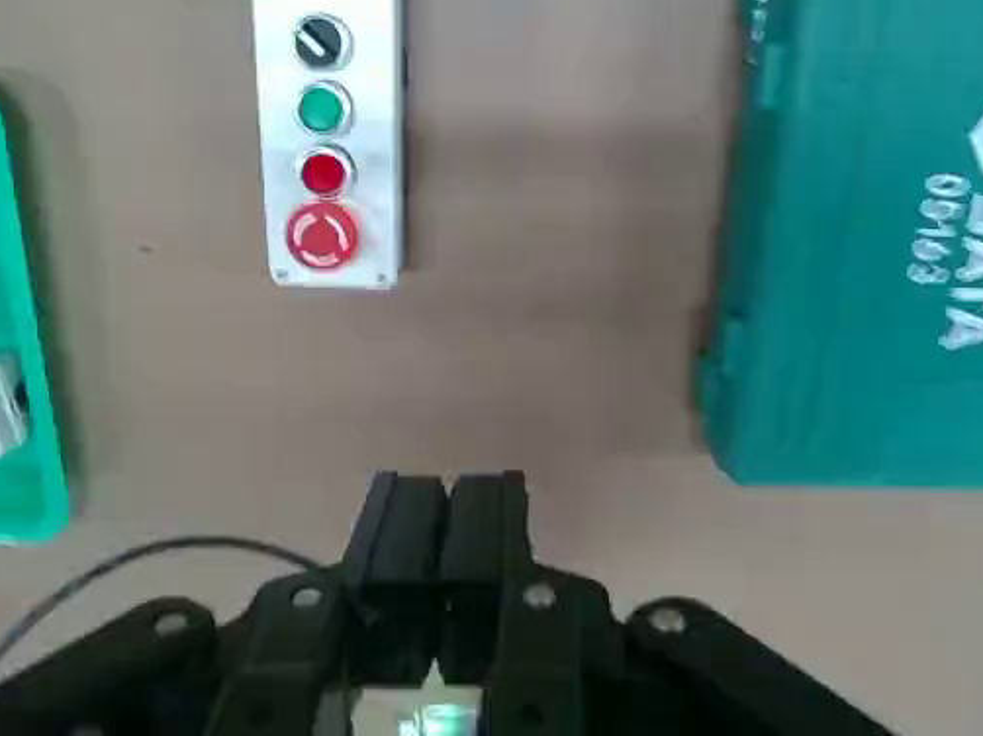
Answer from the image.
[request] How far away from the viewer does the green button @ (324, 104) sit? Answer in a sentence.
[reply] The camera sees the green button @ (324, 104) at a depth of 15.4 in.
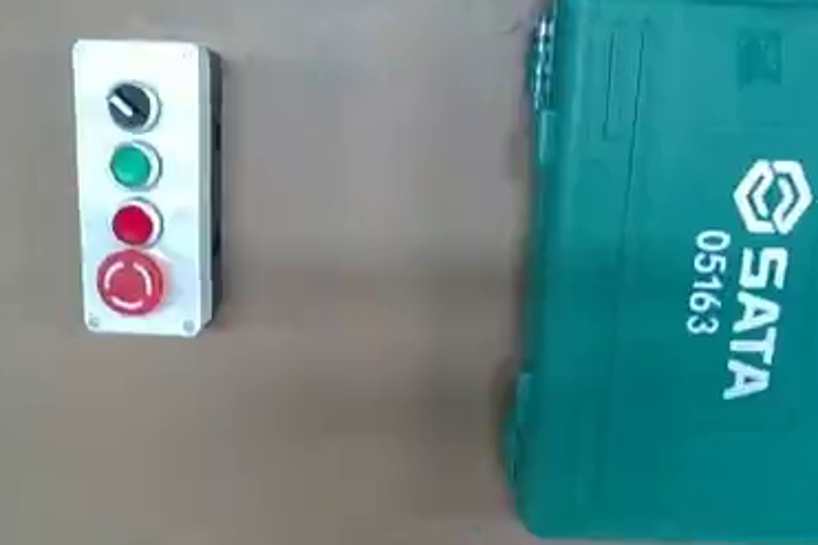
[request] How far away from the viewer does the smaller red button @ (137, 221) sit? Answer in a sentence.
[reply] The camera sees the smaller red button @ (137, 221) at a depth of 19.3 in.
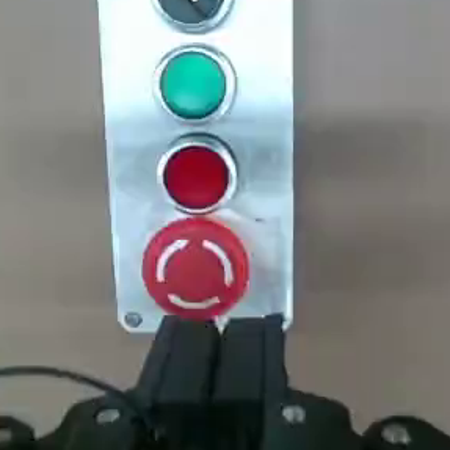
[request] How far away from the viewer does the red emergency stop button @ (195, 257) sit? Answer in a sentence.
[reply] The camera sees the red emergency stop button @ (195, 257) at a depth of 8.5 in.
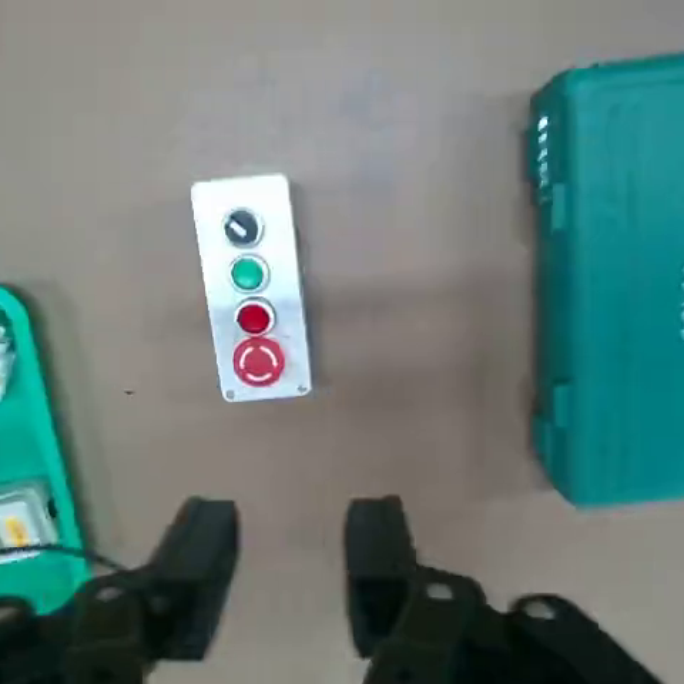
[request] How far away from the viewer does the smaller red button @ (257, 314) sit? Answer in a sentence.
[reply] The camera sees the smaller red button @ (257, 314) at a depth of 16.2 in.
